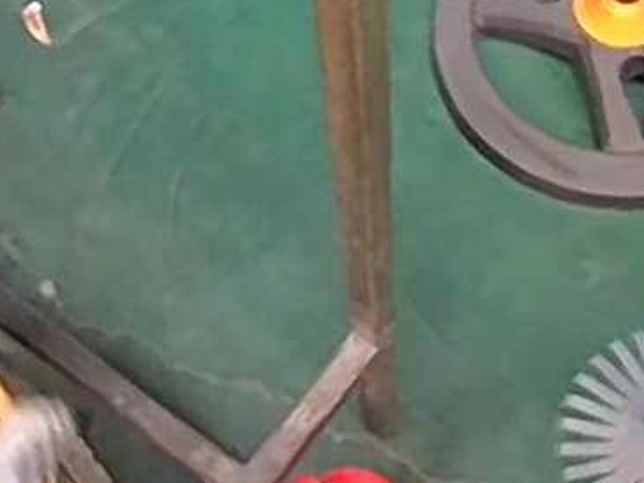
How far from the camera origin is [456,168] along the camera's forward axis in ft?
5.32

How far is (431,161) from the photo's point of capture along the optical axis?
5.303ft

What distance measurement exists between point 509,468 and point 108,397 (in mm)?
559

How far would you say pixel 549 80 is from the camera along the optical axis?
164.1 centimetres

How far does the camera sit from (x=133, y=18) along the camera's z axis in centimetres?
169.2

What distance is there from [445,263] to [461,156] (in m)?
0.15

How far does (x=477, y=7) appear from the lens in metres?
1.68

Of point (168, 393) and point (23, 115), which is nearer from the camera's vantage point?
point (168, 393)

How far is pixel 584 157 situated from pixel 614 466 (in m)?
0.66

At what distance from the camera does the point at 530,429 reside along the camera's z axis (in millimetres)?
1517

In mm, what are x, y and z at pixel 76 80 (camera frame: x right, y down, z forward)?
(-320, -211, 1685)

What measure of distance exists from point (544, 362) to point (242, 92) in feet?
1.72

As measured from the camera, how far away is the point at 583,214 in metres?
1.59

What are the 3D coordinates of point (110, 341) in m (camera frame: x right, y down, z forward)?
(-0.265, 0.126, 1.589)

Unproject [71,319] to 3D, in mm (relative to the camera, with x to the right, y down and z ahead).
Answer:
(-314, 99, 1599)

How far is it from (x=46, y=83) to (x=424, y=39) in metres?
0.49

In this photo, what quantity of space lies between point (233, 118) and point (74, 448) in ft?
1.72

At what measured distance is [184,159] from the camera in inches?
65.36

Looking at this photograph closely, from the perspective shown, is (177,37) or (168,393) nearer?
(168,393)

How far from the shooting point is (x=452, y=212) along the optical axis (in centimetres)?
160.2
